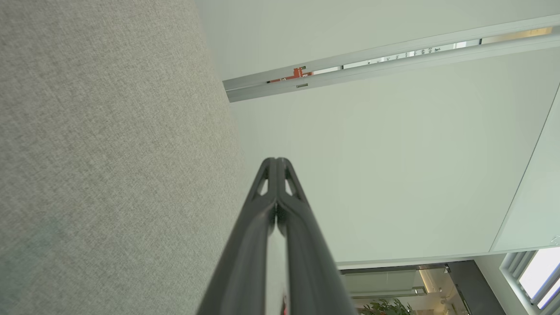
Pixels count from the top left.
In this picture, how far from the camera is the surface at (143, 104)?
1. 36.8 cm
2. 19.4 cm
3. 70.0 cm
2. 19.4 cm
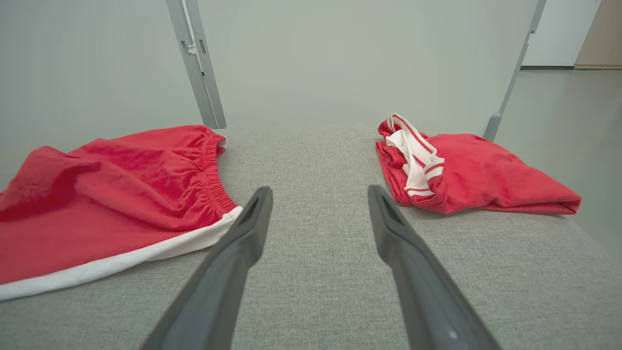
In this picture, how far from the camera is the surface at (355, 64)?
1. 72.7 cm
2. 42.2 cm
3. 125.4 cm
1. 72.7 cm
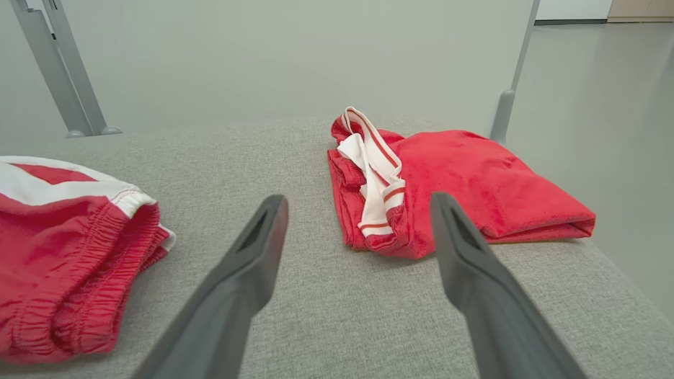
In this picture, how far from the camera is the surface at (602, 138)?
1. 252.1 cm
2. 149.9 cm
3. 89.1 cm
2. 149.9 cm
